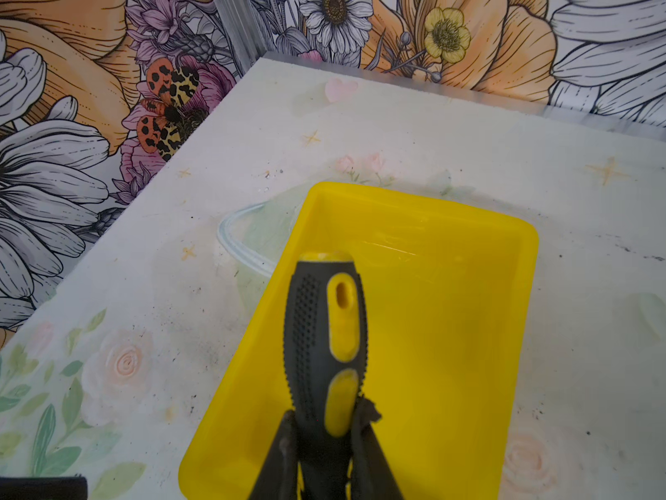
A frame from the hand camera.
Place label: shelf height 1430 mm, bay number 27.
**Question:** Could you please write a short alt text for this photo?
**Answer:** Gripper holding a black and yellow handle over a tray

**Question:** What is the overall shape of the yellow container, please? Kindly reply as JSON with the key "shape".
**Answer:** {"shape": "rectangular with rounded corners"}

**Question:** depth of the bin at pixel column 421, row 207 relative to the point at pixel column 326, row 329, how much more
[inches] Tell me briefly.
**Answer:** 6.0 inches behind.

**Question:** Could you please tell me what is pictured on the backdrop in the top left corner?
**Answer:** Large illustrated flowers

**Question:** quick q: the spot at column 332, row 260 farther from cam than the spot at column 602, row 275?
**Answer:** nope

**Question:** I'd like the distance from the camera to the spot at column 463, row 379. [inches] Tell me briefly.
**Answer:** Its depth is about 8.9 inches.

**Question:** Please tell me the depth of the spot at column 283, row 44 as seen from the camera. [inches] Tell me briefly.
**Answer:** Roughly 20.1 inches from the viewpoint.

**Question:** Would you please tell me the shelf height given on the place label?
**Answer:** 1430 mm

